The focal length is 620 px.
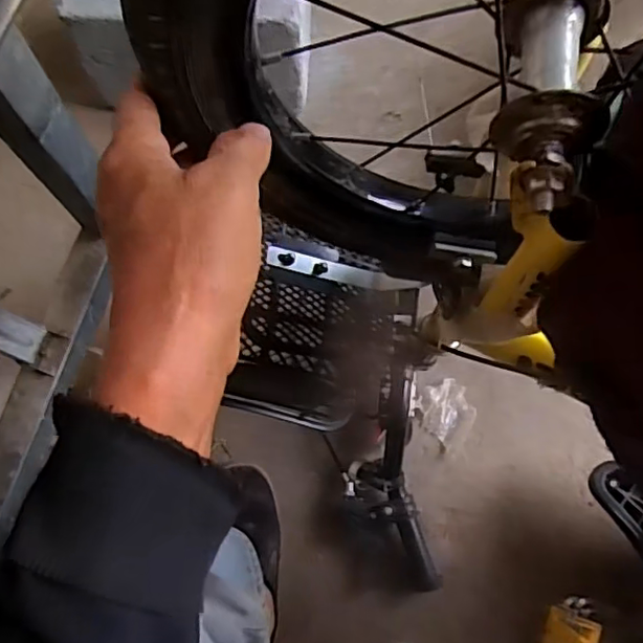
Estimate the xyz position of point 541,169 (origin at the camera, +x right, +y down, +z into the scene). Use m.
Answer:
(0.084, -0.058, 0.245)

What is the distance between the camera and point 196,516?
22.0 centimetres

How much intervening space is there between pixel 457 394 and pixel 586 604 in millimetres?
272

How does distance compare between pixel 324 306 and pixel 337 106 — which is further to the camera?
pixel 337 106

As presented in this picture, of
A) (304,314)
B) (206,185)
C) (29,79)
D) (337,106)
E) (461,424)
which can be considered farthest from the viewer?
(337,106)

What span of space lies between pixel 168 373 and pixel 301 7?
61.7 cm

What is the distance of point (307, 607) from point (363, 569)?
7.8cm

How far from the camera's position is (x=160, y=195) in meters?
0.220

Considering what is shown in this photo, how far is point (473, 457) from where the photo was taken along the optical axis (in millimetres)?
748

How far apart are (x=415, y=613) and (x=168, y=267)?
614 millimetres

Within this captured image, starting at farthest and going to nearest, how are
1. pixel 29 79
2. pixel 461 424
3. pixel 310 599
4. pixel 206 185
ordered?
1. pixel 461 424
2. pixel 310 599
3. pixel 29 79
4. pixel 206 185

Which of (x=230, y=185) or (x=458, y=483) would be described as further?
(x=458, y=483)

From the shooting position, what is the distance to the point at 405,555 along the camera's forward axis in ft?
2.288

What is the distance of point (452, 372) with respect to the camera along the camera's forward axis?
75.6 cm

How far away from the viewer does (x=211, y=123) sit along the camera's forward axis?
283mm

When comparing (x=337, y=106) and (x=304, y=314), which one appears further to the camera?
(x=337, y=106)

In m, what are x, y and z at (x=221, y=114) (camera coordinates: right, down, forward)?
(-0.045, -0.091, 0.280)

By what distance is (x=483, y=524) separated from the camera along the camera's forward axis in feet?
2.401

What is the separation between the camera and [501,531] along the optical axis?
2.390 ft

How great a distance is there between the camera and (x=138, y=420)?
0.200 metres

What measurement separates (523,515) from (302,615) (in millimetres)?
286

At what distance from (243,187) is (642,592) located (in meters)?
0.685

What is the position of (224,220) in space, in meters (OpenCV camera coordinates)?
(-0.035, -0.036, 0.223)
